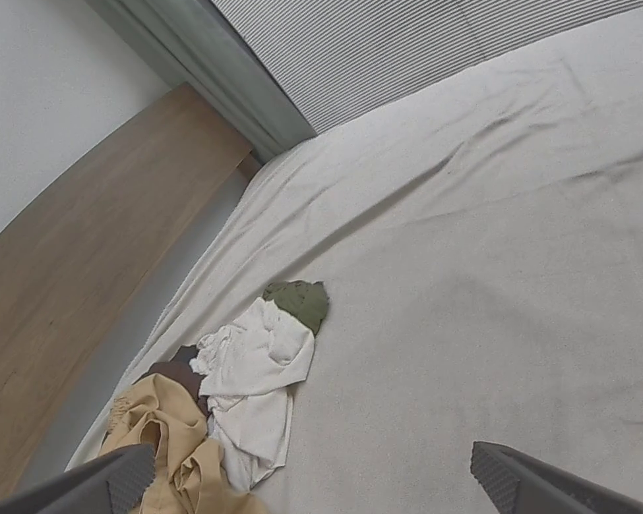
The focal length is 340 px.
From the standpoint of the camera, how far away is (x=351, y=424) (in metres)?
0.338

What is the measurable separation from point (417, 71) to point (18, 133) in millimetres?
1283

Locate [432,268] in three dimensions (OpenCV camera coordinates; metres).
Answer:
(0.142, 0.014, 0.427)

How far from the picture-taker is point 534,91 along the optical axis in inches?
22.60

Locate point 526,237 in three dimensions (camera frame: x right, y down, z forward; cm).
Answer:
(23.9, -2.5, 36.5)

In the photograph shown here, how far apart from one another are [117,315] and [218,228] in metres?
0.527

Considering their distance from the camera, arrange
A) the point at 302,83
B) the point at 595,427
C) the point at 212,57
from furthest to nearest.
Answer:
the point at 302,83 > the point at 212,57 > the point at 595,427

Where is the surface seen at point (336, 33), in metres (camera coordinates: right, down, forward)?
(0.054, -0.773, 1.067)

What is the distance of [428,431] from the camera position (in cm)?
28.5

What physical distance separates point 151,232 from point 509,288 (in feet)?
3.215

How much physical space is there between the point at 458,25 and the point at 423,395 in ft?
3.635

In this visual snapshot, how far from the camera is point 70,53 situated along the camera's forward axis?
0.938 meters

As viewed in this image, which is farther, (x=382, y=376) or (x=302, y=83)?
(x=302, y=83)

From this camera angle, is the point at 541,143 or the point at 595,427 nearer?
the point at 595,427

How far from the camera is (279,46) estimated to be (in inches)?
45.55

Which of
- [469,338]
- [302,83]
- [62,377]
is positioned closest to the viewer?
[469,338]

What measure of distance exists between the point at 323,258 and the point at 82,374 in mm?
703

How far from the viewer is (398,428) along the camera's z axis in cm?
30.4

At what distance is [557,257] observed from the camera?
32.1 cm

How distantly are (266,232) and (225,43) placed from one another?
0.743 metres

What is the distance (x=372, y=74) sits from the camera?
44.43 inches

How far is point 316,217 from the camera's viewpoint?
0.732 m

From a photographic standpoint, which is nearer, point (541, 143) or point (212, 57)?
point (541, 143)
